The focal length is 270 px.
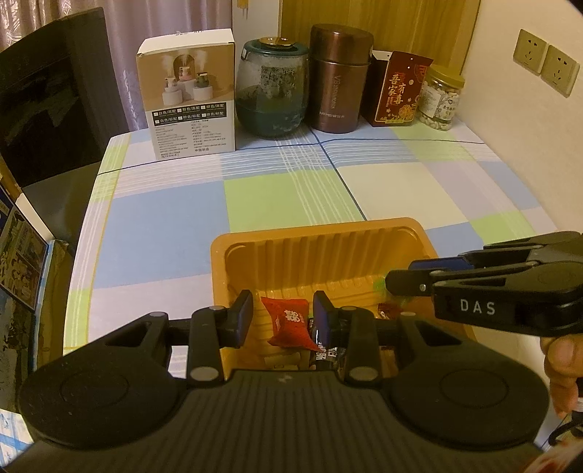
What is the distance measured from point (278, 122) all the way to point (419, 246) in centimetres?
29.0

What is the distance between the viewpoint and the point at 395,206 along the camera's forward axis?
36.3 cm

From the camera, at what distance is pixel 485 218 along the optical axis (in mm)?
360

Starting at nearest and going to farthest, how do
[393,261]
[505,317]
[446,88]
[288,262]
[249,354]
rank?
[505,317], [249,354], [288,262], [393,261], [446,88]

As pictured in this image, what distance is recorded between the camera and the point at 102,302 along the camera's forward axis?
243 millimetres

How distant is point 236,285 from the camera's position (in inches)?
8.99

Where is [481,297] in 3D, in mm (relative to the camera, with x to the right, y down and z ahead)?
(96, 33, 103)

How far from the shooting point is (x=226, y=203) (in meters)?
0.346

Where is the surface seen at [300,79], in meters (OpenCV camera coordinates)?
(0.026, -0.235, 0.380)

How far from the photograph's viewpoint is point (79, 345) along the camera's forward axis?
20.8cm

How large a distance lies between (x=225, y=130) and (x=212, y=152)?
0.045m

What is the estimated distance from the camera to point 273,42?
0.344m

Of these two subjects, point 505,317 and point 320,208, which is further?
point 320,208

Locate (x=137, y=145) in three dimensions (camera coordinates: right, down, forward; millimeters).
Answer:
(-263, -152, 423)

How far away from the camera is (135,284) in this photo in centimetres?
26.3

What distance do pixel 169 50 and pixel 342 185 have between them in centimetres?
30.5

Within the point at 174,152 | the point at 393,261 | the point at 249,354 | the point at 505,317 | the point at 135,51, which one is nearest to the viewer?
the point at 505,317

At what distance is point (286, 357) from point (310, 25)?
20.19 inches

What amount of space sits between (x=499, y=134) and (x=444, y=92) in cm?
18.9

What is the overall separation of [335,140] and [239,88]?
7.38 inches

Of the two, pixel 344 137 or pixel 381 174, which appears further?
pixel 344 137

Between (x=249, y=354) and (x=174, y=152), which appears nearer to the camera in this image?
(x=249, y=354)

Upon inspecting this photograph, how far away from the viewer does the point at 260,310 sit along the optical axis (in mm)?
257
